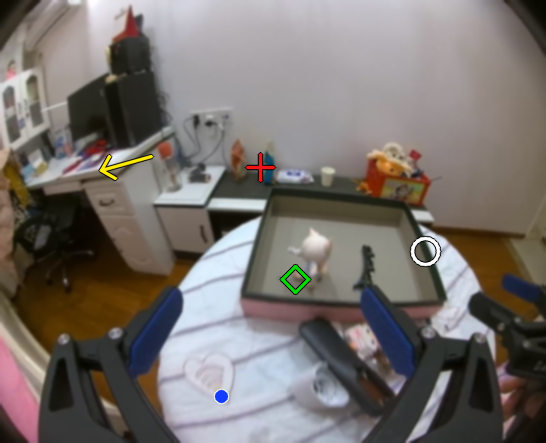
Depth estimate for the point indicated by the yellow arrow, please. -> 0.698 m
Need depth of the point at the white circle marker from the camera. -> 0.289 m
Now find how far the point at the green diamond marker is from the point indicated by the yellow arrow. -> 0.926 m
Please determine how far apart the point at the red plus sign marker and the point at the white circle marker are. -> 0.982 m
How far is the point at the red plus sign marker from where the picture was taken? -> 1.151 m
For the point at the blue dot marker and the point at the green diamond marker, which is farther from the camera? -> The point at the green diamond marker
